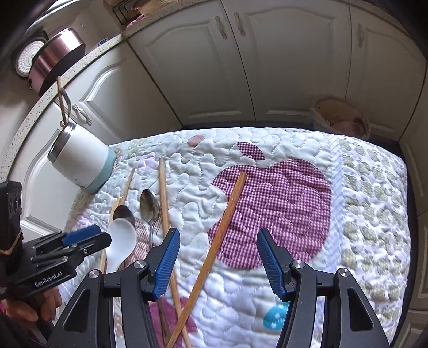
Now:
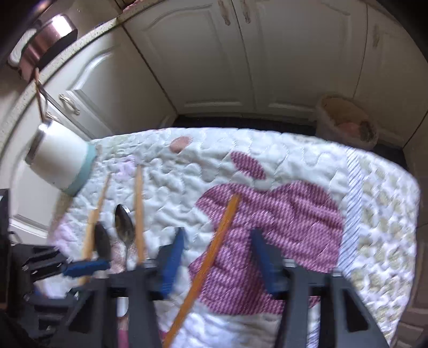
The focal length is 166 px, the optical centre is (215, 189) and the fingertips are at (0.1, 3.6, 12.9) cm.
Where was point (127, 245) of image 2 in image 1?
[151, 224]
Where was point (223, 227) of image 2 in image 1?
[234, 197]
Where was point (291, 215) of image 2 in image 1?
[287, 183]
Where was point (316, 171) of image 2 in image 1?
[303, 151]
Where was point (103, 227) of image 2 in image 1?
[129, 210]
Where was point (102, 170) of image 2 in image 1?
[124, 167]
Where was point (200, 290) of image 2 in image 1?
[217, 251]
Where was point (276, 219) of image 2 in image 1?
[275, 187]
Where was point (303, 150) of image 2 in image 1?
[292, 137]
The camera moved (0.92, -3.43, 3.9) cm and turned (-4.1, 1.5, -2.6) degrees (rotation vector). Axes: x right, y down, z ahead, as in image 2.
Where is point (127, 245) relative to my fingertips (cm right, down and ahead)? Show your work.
Same point in image 1: (151, 224)
Lens distortion: too large to triangulate
Estimated depth ≈ 14.8 cm
Right of the camera ≈ -9.1 cm
Down from the camera ≈ 5.8 cm
Offset = (right, down, depth) - fingertips = (-9.1, 5.8, 14.8) - (0.1, 3.6, 12.9) = (-9.2, 2.2, 1.9) cm
Between the fingers? no
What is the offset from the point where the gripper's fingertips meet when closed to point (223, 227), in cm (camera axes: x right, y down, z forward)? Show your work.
Same point in image 1: (234, 197)
Lens distortion: small
Without the rotation = (234, 197) rotated by (4.1, -1.5, 2.6) degrees = (229, 186)
Disparity in y = 186 - 227 = -41 px
Pixels from centre = 186 - 189 = -3 px
Depth = (focal length * move down - pixels from centre * move ahead) / disparity = (166 * (-3.43) - (-3) * 3.9) / (-41) = (-569.38 - (-11.7)) / (-41) = -557.68 / (-41) = 13.6 cm
Right of the camera = (x - centre x) * depth / focal length = (223 - 215) * 13.6 / 166 = 0.7 cm
Down from the camera = (y - centre y) * depth / focal length = (227 - 189) * 13.6 / 166 = 3.1 cm
Offset = (right, down, depth) - fingertips = (0.7, 3.1, 13.6) - (0.1, 3.6, 12.9) = (0.6, -0.5, 0.7) cm
Between the fingers? maybe
